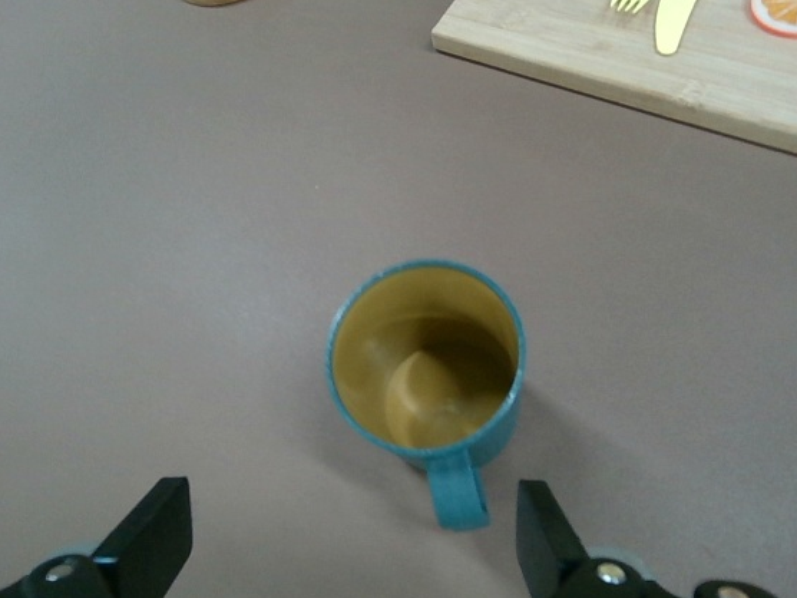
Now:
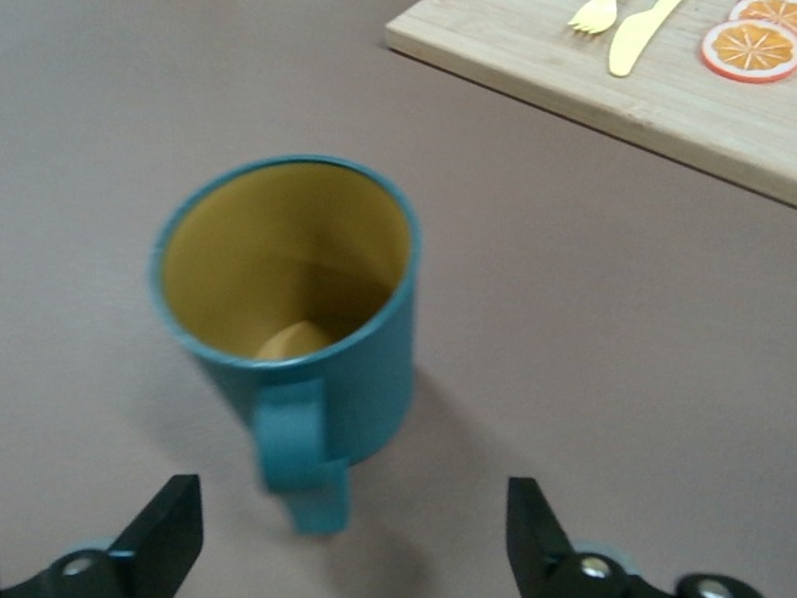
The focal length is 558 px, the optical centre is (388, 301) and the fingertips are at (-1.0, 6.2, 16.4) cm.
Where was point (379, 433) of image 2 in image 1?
[500, 444]
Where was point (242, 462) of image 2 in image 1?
[399, 473]
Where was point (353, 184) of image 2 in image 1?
[456, 277]
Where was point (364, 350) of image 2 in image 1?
[497, 423]
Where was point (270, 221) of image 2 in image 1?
[392, 302]
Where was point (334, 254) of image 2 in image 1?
[442, 311]
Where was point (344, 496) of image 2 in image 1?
[483, 500]
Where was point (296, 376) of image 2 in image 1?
[451, 453]
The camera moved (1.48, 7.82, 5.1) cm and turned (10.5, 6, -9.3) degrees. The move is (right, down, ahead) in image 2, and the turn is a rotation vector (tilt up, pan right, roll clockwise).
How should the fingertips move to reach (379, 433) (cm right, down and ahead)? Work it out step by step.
In image 1: (500, 444)
Lens distortion: small
Without the rotation = (500, 444) rotated by (-10.5, -6, 9.3) degrees = (412, 569)
Shift in y = 569 - 433 = 136 px
Pixels from centre = 569 - 301 = 268 px
Depth = (focal length * move down - pixels from centre * move ahead) / shift = (558 * 7.82 - 268 * 5.1) / 136 = (4363.56 - 1366.8) / 136 = 2996.76 / 136 = 22.0 cm
Right of the camera = (x - centre x) * depth / focal length = (379 - 388) * 22.0 / 558 = -0.4 cm
Down from the camera = (y - centre y) * depth / focal length = (433 - 301) * 22.0 / 558 = 5.2 cm
From the fingertips = (right, down, depth) - fingertips = (-0.4, 5.2, 22.0) - (-1.0, 6.2, 16.4) = (0.6, -1.0, 5.6) cm
Between the fingers? no
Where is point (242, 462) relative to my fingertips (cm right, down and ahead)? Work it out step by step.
In image 1: (399, 473)
Lens distortion: small
Without the rotation = (399, 473) rotated by (-10.5, -6, 9.3) degrees = (300, 589)
Shift in y = 589 - 462 = 127 px
Pixels from centre = 589 - 301 = 288 px
Depth = (focal length * move down - pixels from centre * move ahead) / shift = (558 * 7.82 - 288 * 5.1) / 127 = (4363.56 - 1468.8) / 127 = 2894.76 / 127 = 22.8 cm
Right of the camera = (x - centre x) * depth / focal length = (242 - 388) * 22.8 / 558 = -6.0 cm
Down from the camera = (y - centre y) * depth / focal length = (462 - 301) * 22.8 / 558 = 6.6 cm
From the fingertips = (right, down, depth) - fingertips = (-6.0, 6.6, 22.8) - (-1.0, 6.2, 16.4) = (-5.0, 0.4, 6.4) cm
Between the fingers? no
